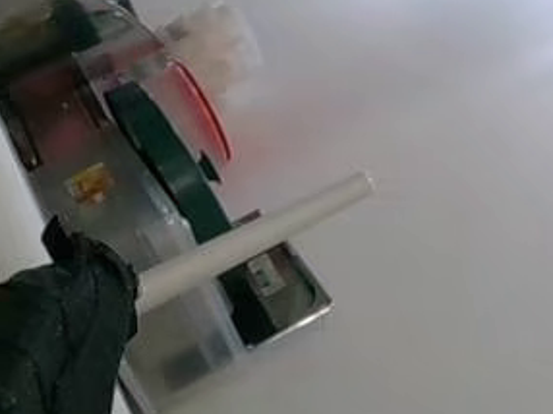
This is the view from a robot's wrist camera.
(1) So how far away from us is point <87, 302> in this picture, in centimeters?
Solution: 9.0 cm
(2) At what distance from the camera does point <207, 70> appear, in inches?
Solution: 60.0 in
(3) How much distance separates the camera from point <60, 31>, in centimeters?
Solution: 119.6 cm
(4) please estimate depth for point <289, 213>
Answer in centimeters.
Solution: 75.6 cm
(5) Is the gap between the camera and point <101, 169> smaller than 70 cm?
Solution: no
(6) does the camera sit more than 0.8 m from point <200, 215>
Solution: yes
